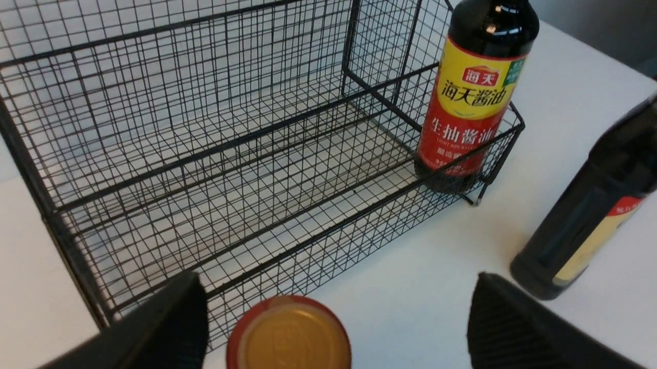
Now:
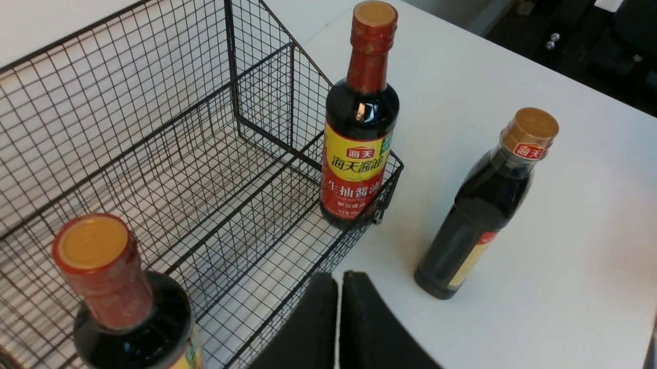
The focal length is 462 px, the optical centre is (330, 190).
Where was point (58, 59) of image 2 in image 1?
out of view
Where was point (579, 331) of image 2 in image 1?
out of view
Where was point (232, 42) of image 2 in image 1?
out of view
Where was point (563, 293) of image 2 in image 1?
out of view
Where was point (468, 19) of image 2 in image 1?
hidden
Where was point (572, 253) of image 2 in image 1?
out of view
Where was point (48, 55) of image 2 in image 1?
out of view
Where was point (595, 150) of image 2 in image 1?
out of view
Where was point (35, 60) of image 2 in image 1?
out of view
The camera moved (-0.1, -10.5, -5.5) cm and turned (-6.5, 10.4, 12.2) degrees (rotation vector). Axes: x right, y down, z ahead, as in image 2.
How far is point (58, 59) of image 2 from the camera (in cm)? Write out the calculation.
In image 1: out of view, so can't triangulate
Depth ≈ 40.2 cm
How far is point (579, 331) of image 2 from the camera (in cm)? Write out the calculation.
In image 1: out of view, so can't triangulate
Depth ≈ 51.5 cm
